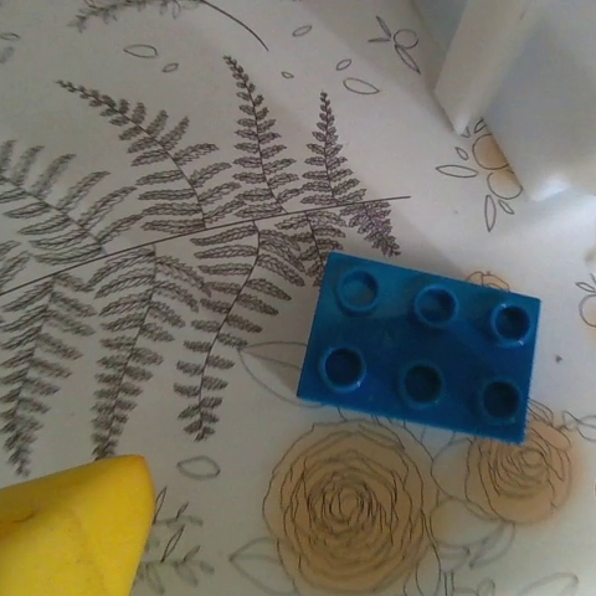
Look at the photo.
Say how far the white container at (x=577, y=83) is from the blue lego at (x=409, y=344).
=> 60 mm.
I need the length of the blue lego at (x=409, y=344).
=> 46 mm.
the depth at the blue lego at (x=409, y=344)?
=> 99 mm.
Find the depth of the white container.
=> 92 mm.
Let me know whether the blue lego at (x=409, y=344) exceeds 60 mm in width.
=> No.
